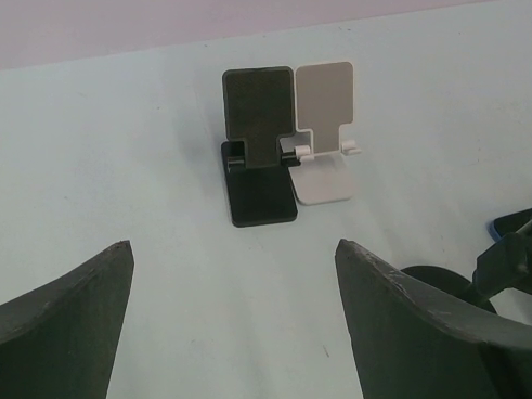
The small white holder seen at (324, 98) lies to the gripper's right.
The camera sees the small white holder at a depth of 0.42 metres.
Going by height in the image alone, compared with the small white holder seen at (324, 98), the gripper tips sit lower.
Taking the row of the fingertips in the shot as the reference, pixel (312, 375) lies below it.
